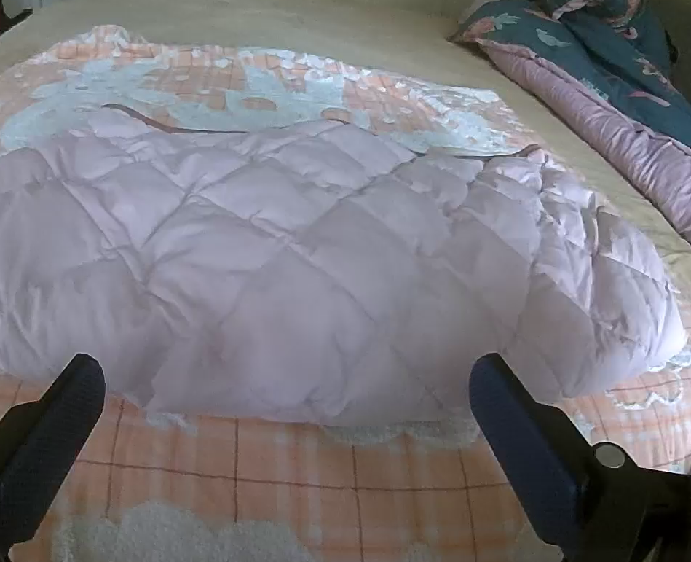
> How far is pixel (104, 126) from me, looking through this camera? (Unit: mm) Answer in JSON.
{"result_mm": 353}
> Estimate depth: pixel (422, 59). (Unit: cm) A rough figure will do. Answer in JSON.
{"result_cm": 108}
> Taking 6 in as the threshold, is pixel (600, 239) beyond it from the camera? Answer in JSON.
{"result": true}
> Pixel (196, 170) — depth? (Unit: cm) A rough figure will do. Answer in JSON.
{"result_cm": 30}
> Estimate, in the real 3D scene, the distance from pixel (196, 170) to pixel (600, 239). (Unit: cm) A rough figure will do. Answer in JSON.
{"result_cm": 36}
